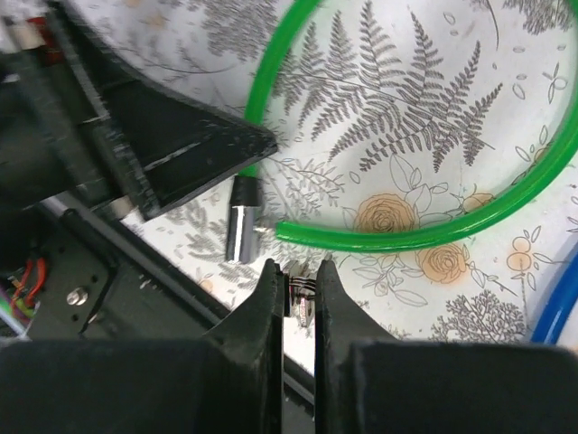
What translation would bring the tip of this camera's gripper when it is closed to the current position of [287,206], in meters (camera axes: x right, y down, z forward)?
(-0.005, -0.027, 0.119)

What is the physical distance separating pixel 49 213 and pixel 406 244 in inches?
11.46

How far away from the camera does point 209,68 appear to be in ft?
0.929

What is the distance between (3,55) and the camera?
169 mm

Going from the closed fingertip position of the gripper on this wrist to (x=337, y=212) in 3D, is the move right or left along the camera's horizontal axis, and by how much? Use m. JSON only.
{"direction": "right", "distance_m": 0.027}

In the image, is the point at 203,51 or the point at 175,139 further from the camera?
the point at 203,51

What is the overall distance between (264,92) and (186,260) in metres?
0.135

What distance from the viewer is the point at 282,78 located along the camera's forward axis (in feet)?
0.870

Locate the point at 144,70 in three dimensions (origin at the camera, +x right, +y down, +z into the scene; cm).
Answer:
(-11.0, -11.1, 30.1)

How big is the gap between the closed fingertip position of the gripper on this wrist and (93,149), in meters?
0.109

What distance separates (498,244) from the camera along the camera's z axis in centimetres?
22.5

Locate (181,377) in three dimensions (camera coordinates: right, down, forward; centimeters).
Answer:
(-1.0, 1.5, 3.6)

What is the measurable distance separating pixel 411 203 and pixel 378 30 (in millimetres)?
110

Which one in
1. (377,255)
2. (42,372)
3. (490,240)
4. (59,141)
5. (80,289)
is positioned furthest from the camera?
(80,289)

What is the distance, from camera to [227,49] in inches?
10.94

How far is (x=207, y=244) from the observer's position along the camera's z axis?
290 mm

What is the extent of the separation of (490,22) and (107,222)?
306mm

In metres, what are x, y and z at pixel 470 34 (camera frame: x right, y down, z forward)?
(0.107, -0.107, 0.225)

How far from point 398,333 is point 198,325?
14.6cm

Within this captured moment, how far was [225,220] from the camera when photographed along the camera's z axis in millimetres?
284

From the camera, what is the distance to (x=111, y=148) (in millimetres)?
175

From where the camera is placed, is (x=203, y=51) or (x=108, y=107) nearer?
(x=108, y=107)

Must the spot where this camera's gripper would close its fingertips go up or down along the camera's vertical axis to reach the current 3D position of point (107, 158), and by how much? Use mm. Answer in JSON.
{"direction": "up", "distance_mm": 46}

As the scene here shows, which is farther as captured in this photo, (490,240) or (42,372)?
(490,240)

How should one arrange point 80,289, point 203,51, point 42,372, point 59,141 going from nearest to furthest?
point 42,372
point 59,141
point 203,51
point 80,289

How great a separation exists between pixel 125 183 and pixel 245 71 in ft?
0.437

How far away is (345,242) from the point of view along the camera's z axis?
24.4cm
